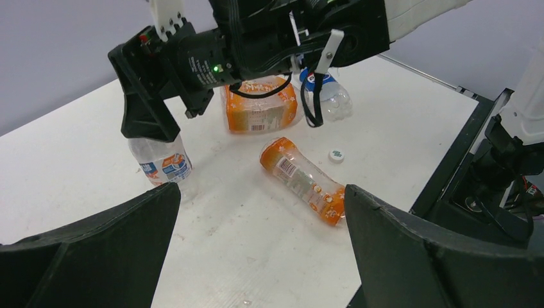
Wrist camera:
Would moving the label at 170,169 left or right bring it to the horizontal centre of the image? right
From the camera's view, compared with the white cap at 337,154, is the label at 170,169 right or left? left
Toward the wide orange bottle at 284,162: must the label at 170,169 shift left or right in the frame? right
